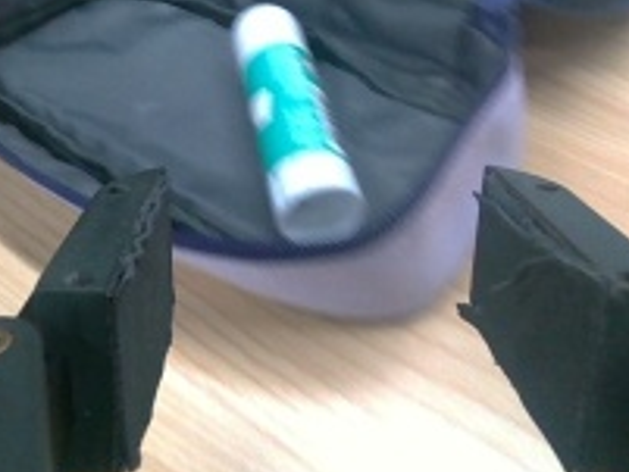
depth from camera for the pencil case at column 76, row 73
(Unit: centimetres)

The camera is 26.2 centimetres from the pencil case at column 76, row 73.

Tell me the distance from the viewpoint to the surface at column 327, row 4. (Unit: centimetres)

I'd say 26.3 centimetres.

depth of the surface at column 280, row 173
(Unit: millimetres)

192 millimetres or so.

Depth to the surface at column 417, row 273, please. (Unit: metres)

0.182 metres from the camera.

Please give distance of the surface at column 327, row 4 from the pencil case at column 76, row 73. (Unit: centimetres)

About 10.4 centimetres, straight-line.

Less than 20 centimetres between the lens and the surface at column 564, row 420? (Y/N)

Y

